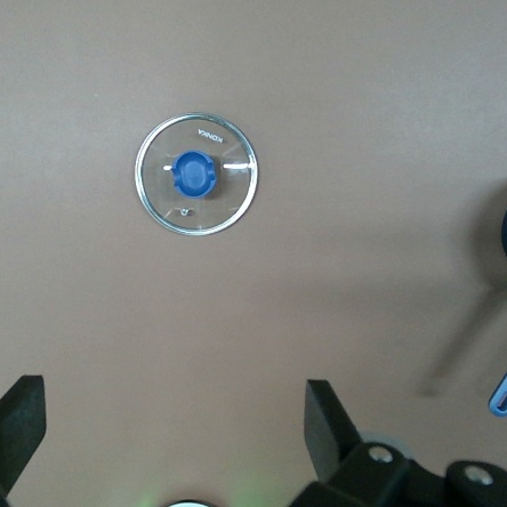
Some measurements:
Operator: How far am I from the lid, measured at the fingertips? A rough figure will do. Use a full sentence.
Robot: The gap between the jaw tips and the lid is about 437 mm.
